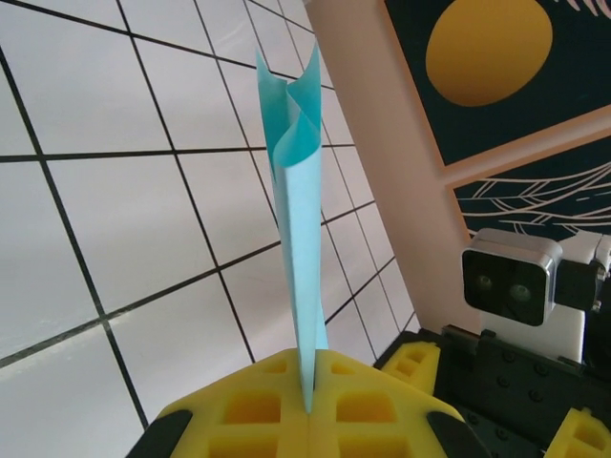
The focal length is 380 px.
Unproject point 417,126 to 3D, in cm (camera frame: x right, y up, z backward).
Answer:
(20.1, 18.5, -66.5)

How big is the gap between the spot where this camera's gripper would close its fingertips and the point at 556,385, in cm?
15.3

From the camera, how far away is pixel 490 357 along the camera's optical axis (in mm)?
201

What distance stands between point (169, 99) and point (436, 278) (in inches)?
21.90

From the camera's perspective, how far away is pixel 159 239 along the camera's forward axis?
0.875 ft

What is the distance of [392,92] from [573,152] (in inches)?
11.82

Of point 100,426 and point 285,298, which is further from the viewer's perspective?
point 285,298

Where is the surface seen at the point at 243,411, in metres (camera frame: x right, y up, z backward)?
(-0.011, -0.034, -0.071)

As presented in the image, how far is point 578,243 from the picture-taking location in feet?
0.590

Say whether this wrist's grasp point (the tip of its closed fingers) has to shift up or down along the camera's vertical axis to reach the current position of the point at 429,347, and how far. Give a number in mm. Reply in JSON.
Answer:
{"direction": "down", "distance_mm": 30}

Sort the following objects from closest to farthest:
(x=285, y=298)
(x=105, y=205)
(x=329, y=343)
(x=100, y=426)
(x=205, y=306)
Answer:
(x=100, y=426), (x=105, y=205), (x=205, y=306), (x=285, y=298), (x=329, y=343)

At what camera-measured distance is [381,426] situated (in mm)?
58

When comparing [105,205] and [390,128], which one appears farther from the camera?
[390,128]

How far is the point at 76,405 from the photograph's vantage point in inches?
7.69

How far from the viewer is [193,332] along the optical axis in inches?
10.55

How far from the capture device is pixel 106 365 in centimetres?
21.3

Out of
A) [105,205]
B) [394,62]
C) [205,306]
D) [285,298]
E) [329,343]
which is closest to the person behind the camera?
[105,205]

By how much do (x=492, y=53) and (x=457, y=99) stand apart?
82 mm

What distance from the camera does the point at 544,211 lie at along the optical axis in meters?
0.600

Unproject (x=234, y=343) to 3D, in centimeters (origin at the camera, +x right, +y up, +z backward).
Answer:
(-5.4, -8.8, -29.6)

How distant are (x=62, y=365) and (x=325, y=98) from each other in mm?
508

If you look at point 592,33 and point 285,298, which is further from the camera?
point 592,33

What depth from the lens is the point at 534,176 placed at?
0.598m

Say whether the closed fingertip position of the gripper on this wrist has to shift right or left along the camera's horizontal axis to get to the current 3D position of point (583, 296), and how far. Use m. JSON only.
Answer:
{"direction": "right", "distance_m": 0.126}

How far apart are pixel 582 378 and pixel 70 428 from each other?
25.2 centimetres

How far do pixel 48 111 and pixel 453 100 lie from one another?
59.3 cm

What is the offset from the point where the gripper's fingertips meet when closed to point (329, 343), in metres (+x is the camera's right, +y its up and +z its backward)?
(0.027, -0.087, -0.311)
